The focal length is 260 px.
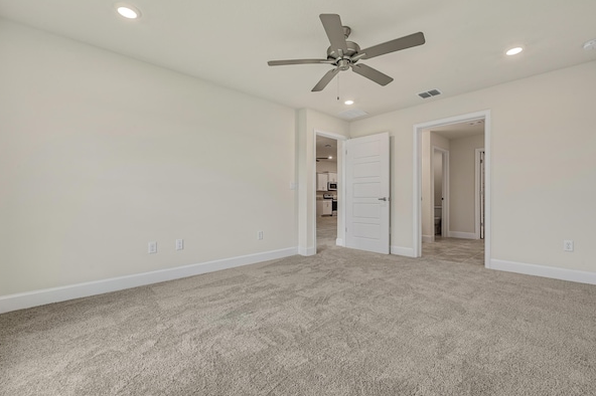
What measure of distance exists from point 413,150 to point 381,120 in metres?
0.90

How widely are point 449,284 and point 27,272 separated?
4253mm

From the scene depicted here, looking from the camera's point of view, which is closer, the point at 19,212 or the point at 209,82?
the point at 19,212

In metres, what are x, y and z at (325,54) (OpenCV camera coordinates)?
(0.31, -1.58, 2.88)

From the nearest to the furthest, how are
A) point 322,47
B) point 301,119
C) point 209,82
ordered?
point 322,47
point 209,82
point 301,119

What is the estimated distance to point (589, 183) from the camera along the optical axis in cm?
293

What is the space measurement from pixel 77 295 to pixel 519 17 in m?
4.84

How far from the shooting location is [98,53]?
9.28ft

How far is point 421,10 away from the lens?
2123 millimetres

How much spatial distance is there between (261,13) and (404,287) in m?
3.04

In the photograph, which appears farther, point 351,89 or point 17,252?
point 351,89

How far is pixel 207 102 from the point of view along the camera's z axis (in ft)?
11.8

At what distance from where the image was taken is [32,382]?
1503mm

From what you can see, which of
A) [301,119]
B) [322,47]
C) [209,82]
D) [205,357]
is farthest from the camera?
[301,119]

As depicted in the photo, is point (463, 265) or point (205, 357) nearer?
point (205, 357)

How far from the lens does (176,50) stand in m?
2.85

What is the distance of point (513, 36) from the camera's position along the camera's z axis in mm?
2436

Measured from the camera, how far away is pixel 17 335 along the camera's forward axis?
2.02m

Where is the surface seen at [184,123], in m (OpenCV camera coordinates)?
(-1.44, -0.96, 3.42)

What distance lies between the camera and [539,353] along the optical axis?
1.66m

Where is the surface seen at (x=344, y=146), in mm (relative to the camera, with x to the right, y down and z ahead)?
(980, -1073, 5393)

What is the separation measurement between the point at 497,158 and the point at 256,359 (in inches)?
154

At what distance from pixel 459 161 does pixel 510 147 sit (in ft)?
11.1
